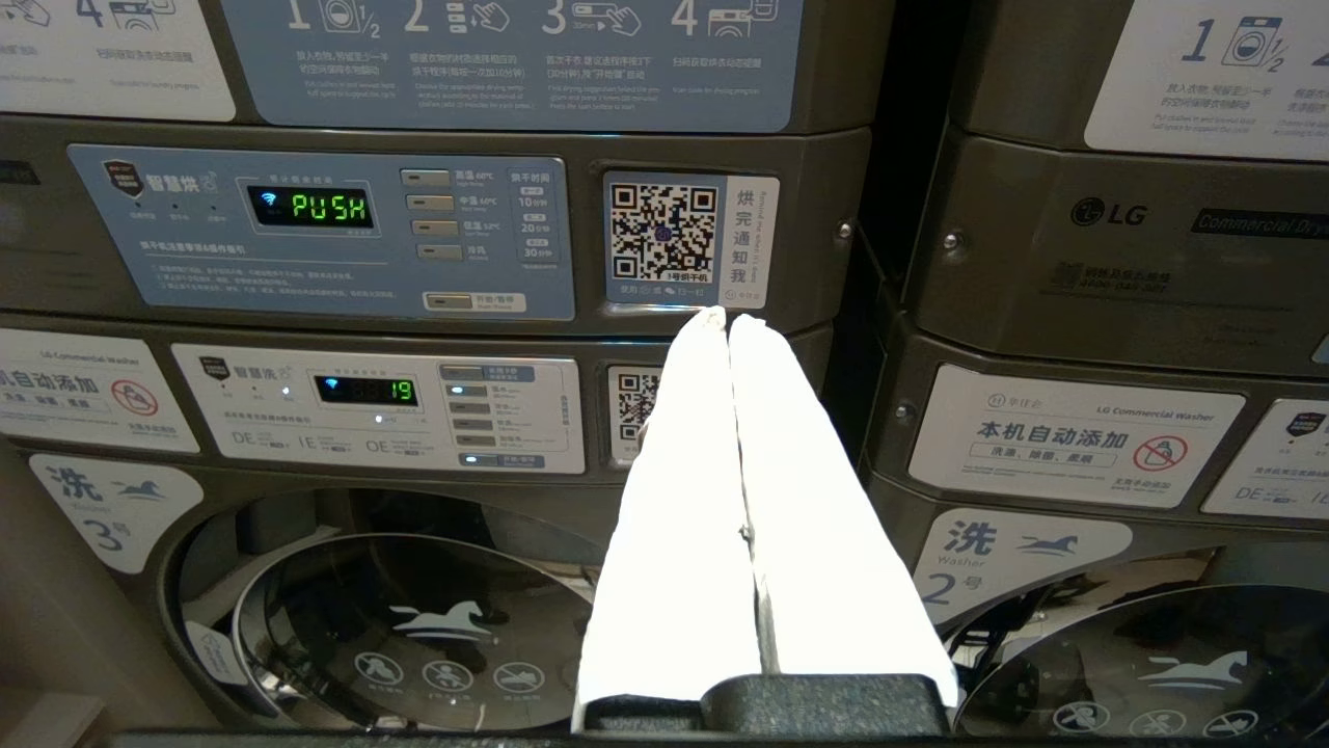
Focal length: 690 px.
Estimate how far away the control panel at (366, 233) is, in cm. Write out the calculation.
Actual size ≈ 28.0 cm
Endpoints: (107, 226), (569, 240)
Size in pixels = sqrt((569 - 107)^2 + (240 - 226)^2) = 462 px
Depth = focal length * actual size / size in pixels = 690 * 28.0 / 462 = 41.8 cm
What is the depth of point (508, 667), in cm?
70.5
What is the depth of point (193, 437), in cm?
51.6
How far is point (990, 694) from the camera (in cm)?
67.3
